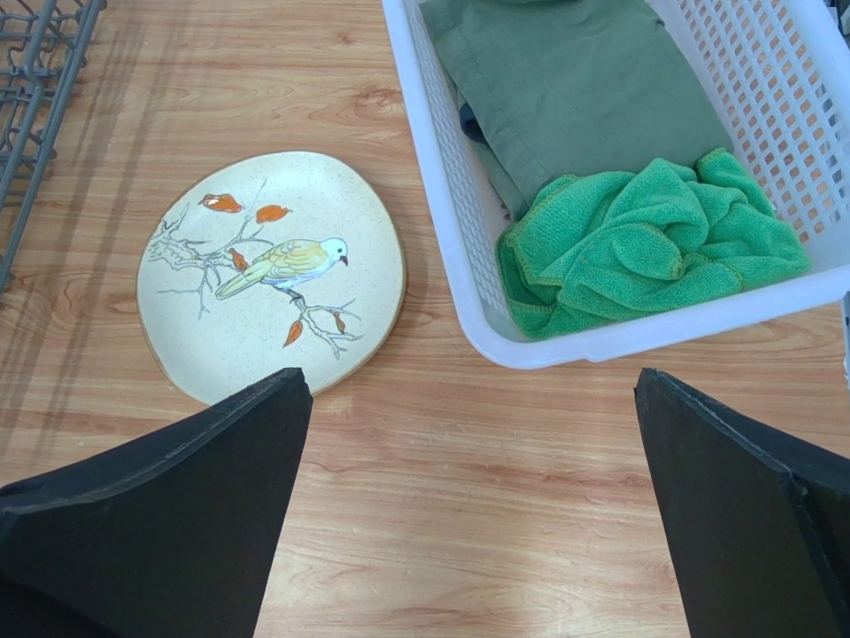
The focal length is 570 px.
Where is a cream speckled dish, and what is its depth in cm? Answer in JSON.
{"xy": [271, 264], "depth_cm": 43.4}
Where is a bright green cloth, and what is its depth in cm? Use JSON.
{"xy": [633, 246], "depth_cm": 33.1}
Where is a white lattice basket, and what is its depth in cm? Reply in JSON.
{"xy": [762, 47], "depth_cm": 39.1}
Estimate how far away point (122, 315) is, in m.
0.44
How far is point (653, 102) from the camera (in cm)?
41.0
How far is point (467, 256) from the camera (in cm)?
32.6
